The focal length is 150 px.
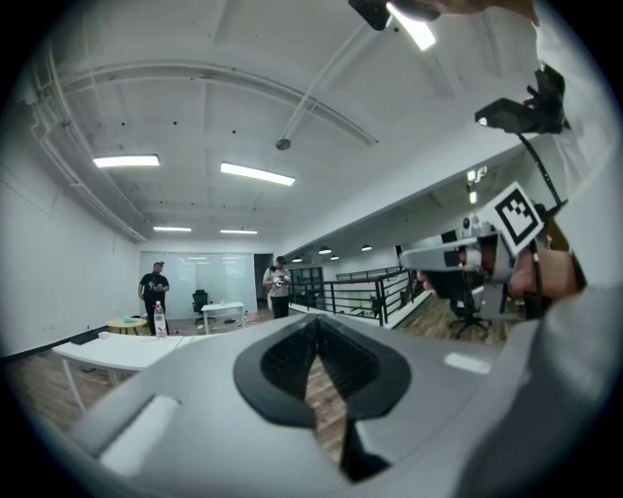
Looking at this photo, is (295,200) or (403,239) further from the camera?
(403,239)

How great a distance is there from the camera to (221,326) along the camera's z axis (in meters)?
3.194

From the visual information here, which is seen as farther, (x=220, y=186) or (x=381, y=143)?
(x=220, y=186)

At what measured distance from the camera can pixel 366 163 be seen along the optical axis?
2462 mm

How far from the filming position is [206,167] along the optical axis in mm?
2554

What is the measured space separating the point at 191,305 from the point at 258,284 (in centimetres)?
291.3

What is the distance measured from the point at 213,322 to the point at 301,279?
347.9 centimetres

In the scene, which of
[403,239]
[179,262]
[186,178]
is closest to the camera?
[186,178]

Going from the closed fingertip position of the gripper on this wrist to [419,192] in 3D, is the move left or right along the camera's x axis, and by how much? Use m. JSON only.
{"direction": "right", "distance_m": 1.567}

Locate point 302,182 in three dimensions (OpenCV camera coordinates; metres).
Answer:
(-0.236, -1.654, 3.670)

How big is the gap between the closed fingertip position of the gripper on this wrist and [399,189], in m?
2.522

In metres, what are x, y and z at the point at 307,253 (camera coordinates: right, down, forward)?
(-0.172, 0.348, 6.081)

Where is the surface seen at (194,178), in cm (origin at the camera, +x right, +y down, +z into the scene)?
(-276.7, -158.0, 274.2)

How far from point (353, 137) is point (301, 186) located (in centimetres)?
202.2

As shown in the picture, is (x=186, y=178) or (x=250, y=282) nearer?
(x=186, y=178)

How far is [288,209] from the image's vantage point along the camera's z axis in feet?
16.834

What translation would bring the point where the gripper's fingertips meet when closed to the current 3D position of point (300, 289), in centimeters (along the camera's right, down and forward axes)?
(-43.0, 166.3, 538.7)

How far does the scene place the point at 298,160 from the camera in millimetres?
2852

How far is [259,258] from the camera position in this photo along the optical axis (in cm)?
633.7

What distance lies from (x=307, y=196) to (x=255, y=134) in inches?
90.37

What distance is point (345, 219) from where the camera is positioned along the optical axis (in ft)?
9.823

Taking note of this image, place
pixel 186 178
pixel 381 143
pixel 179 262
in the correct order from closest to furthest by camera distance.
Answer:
1. pixel 381 143
2. pixel 186 178
3. pixel 179 262

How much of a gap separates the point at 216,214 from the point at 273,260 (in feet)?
9.316

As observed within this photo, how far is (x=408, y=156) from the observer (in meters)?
1.831

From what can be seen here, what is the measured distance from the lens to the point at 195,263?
436.0cm

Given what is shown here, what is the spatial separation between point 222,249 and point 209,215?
1331 millimetres

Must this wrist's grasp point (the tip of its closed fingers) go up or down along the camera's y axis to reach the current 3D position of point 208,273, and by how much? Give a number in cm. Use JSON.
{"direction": "down", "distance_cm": 97.1}
